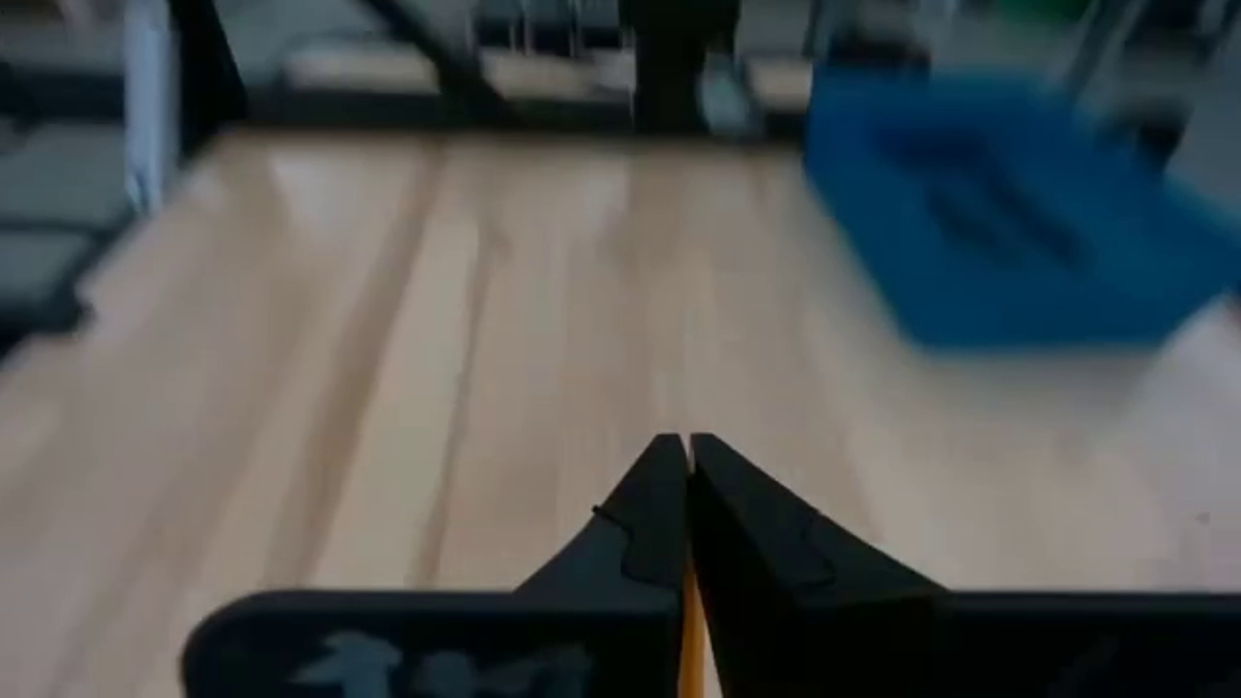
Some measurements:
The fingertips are fifteen centimetres off the table.
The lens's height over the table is twenty-four centimetres.
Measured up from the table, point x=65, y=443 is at zero centimetres.
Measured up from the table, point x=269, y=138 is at zero centimetres.
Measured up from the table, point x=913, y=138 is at two centimetres.
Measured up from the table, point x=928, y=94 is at five centimetres.
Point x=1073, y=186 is three centimetres above the table.
